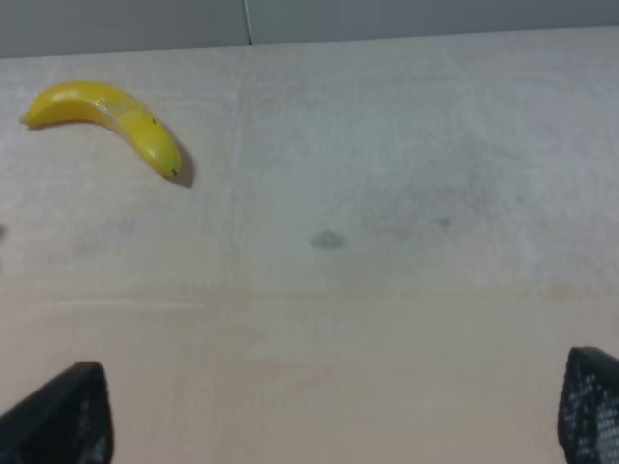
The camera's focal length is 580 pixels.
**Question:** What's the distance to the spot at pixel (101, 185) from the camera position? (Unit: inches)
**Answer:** 19.8 inches.

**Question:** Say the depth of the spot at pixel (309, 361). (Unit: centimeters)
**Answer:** 38.5 centimeters.

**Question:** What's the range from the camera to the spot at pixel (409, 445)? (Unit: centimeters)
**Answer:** 34.5 centimeters.

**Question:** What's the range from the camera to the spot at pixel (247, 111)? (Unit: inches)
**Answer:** 22.2 inches.

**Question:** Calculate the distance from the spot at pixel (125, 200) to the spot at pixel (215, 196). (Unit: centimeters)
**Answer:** 7.5 centimeters.

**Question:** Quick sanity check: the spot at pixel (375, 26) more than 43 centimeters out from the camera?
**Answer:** Yes.

